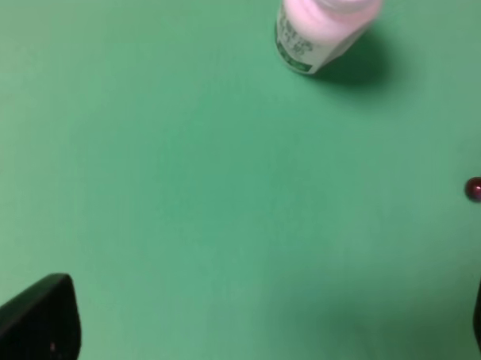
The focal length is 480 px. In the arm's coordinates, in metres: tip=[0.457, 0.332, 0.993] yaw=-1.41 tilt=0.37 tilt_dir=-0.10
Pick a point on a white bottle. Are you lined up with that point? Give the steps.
White bottle: at (319, 24)
Spot straight below the gripper: (228, 208)
Error right in the picture ≈ 0.046 m
Error up in the picture ≈ 0.111 m
Picture right, in the arm's axes = (cos(yaw), sin(yaw)) = (cos(-1.41), sin(-1.41)) = (0.160, -0.987)
Picture up, in the arm's axes = (-sin(yaw), cos(yaw)) = (0.987, 0.160)
Move = error right * picture right + error up * picture up = 0.046 * (0.160, -0.987) + 0.111 * (0.987, 0.160) = (0.117, -0.028) m
Target = tip + move = (0.457, 0.332) + (0.117, -0.028) = (0.574, 0.304) m
Length of the move = sqrt(0.117^2 + (-0.028)^2) = 0.120 m
Lined up (within 0.02 m)? 0.120 >= 0.02, so no
